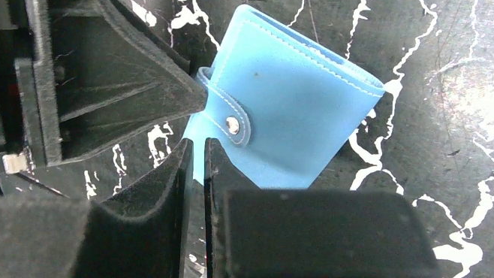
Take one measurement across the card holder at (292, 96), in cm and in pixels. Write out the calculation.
Physical span ≈ 8.0 cm
Edge pixels: (197, 73), (332, 157)
Apparent span = √((332 - 197)² + (157 - 73)²) = 159 px
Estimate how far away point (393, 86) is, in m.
0.15
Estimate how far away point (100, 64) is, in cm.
12.8
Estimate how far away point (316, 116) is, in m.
0.15
